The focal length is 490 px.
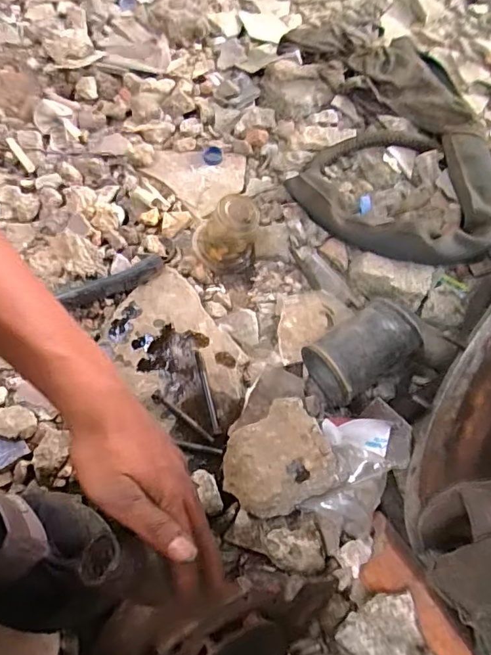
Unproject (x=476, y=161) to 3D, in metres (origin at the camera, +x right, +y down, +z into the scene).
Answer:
(0.309, -0.221, 0.658)

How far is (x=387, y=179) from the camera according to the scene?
2.318 feet

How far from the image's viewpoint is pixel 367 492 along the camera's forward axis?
1.651 ft

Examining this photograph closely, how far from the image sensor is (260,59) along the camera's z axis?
0.810 meters

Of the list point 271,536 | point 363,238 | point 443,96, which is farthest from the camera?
point 443,96

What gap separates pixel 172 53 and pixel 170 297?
1.481 feet

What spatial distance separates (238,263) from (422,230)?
235 millimetres

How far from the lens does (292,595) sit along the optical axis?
0.425m

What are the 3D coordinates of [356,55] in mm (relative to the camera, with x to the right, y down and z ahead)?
(175, -427, 771)

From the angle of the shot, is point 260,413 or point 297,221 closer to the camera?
point 260,413

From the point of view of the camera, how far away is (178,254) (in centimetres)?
65.8

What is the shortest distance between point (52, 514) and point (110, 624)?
0.469 feet

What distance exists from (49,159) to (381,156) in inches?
19.37

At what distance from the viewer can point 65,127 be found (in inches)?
29.02

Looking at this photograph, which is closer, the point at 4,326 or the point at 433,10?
the point at 4,326

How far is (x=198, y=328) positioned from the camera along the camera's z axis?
23.20 inches

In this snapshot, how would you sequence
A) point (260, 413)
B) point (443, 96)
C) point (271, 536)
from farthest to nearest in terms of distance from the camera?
point (443, 96) > point (260, 413) > point (271, 536)

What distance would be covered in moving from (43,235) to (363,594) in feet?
1.893

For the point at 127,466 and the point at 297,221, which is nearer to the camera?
the point at 127,466

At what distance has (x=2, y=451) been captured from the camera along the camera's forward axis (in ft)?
1.704

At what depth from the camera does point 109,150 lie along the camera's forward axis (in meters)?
0.731

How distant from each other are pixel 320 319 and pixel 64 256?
337 mm

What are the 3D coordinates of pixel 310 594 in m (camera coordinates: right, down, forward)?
(0.060, 0.247, 0.449)
